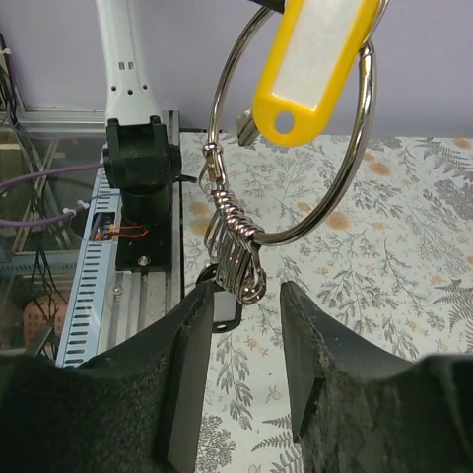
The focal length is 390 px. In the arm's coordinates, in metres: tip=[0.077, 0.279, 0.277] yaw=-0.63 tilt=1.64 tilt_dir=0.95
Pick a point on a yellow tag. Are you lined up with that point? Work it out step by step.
Yellow tag: at (321, 33)
Where the gripper would land if lowered vertically: (248, 289)
Error right in the image ≈ 0.010 m
Error up in the image ≈ 0.010 m
Image right, in the arm's axes = (cos(yaw), sin(yaw)) = (cos(-0.63), sin(-0.63)) = (0.808, -0.589)
Image up, in the arm's axes = (-sin(yaw), cos(yaw)) = (0.589, 0.808)
Move = error right × image right + error up × image up = 0.010 × (0.808, -0.589) + 0.010 × (0.589, 0.808) = (0.014, 0.002) m
New position = tip + move = (0.077, 0.279) + (0.014, 0.002) = (0.091, 0.281) m
Length of the move = √(0.014² + 0.002²) = 0.014 m
Lined up (within 0.02 m)? 0.014 < 0.02, so yes
